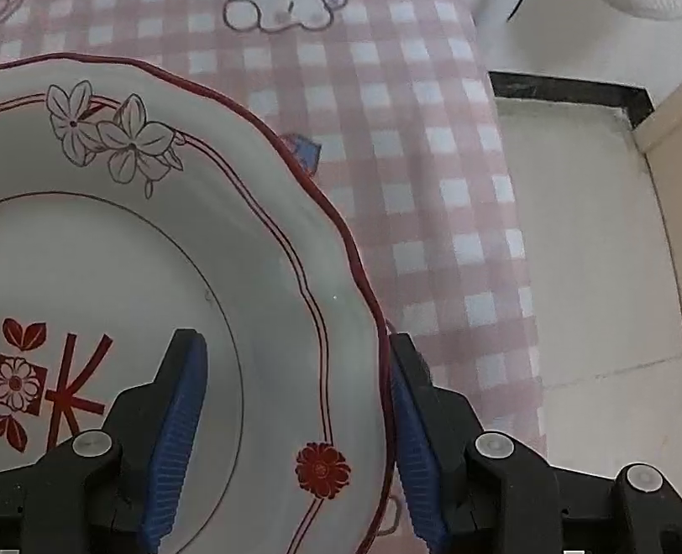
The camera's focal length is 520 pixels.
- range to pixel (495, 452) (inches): 3.2
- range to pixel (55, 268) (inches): 4.9
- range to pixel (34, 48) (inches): 7.7
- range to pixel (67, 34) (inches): 7.9
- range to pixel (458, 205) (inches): 8.1
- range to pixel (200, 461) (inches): 4.5
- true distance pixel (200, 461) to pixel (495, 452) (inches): 2.7
